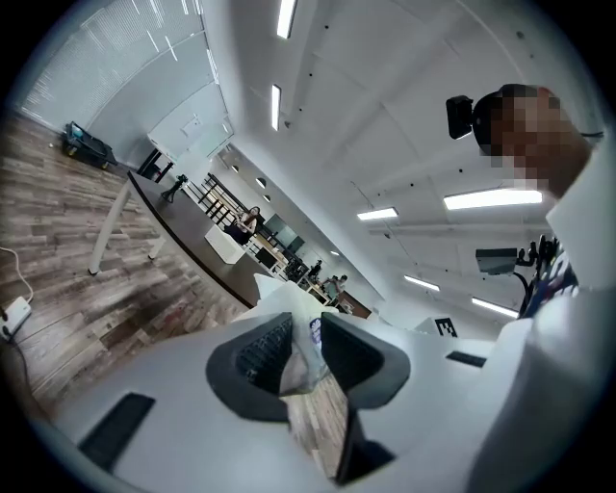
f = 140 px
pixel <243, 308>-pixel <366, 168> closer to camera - pixel <243, 308>
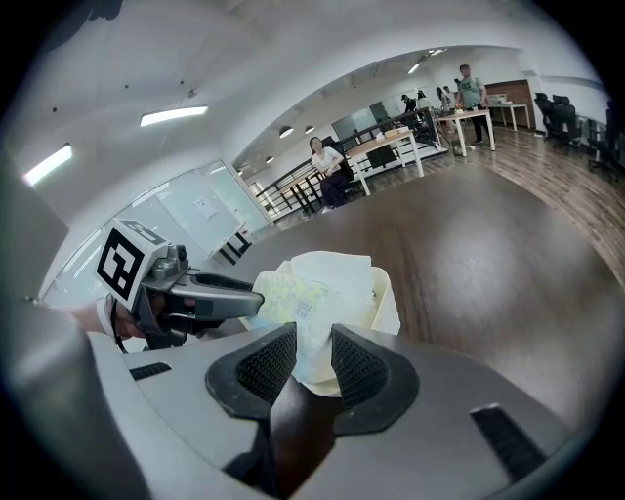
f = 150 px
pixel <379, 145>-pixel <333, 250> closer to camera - pixel <333, 250>
